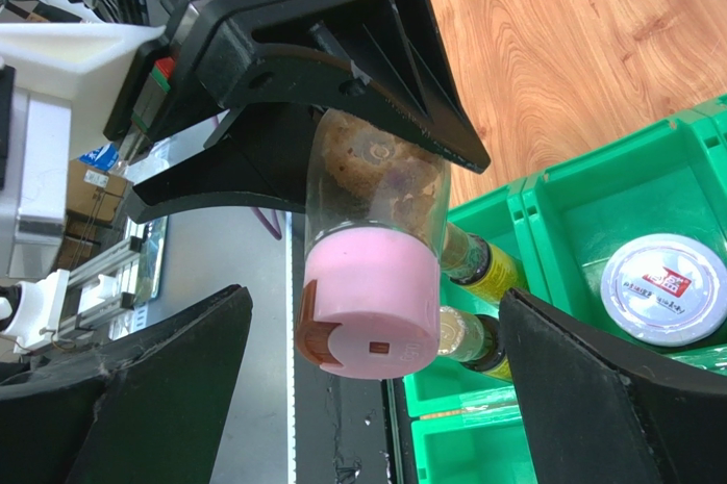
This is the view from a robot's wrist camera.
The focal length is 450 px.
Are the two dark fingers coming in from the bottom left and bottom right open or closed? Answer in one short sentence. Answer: The gripper with those two fingers is open.
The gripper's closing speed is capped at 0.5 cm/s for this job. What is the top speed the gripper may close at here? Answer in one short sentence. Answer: The gripper may close at no more than 0.5 cm/s.
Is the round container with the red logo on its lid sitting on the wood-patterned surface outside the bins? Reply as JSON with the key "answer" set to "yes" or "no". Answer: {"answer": "no"}
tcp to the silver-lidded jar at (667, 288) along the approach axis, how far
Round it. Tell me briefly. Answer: About 2 in along the axis.
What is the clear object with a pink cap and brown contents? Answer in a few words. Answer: A spice jar or shaker
